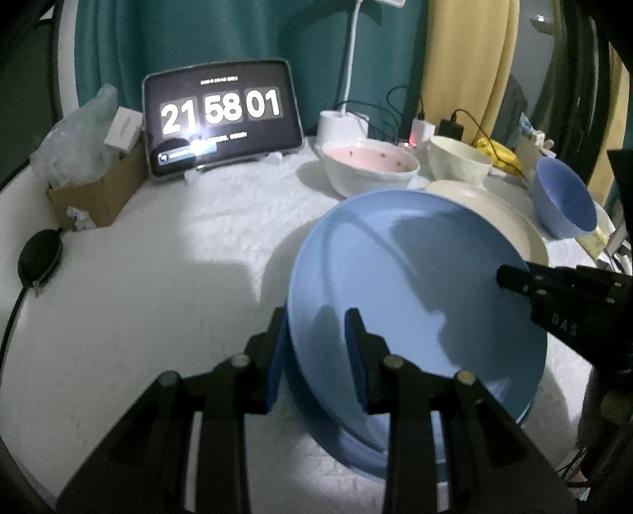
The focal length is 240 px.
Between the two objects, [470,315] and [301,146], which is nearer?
[470,315]

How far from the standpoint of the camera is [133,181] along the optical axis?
0.264 m

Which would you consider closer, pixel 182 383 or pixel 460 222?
pixel 182 383

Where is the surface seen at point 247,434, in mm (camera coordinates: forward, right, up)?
(104, -38, -101)

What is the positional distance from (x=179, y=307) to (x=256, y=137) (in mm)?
276

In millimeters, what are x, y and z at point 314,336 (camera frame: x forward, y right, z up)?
(127, 0, -44)

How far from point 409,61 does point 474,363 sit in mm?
516

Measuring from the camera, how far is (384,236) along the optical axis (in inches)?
7.43

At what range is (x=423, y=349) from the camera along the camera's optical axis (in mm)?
137

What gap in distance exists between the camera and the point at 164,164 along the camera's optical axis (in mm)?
276

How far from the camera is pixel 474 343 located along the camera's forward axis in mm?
134

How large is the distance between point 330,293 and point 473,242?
138 mm

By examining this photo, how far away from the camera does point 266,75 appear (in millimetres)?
309

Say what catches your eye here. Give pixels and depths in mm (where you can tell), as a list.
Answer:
- blue plate (415, 285): 169 mm
- cardboard box (99, 194)

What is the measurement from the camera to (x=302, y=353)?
10.2 centimetres

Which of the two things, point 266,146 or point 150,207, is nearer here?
point 150,207

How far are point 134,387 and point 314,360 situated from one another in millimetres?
125

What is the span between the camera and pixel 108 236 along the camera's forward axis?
211mm
